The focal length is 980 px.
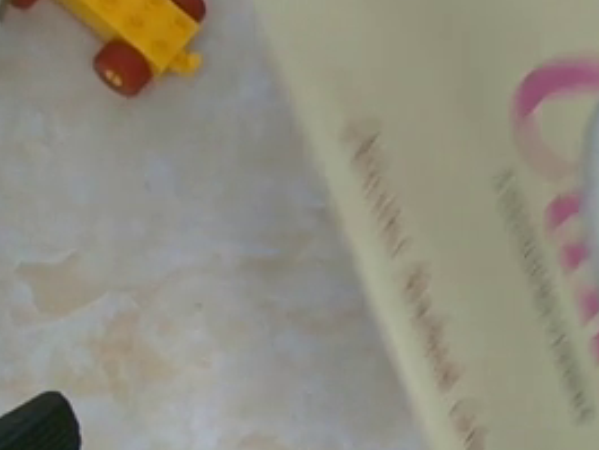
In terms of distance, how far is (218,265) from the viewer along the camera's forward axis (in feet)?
1.661

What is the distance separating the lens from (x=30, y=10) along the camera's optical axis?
49.9 cm

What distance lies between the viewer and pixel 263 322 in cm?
50.9

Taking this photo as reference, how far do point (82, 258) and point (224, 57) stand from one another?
0.134m

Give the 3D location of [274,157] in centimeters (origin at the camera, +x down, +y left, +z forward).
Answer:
(-3.6, 1.3, 53.1)

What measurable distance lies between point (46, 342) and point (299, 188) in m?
0.156

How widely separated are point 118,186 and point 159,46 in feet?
0.236

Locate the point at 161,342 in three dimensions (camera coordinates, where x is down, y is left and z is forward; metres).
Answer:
(0.059, 0.068, 0.487)

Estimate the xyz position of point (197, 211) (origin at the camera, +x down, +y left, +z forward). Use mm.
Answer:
(-6, 52, 509)

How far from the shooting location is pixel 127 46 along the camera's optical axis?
0.488 m

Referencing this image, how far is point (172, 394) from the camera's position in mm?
484

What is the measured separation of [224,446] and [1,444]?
0.378 metres

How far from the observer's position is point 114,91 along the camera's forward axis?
50.2cm

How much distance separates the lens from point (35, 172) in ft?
1.582

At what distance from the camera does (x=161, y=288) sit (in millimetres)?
493

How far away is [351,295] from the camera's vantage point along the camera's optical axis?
0.531 m
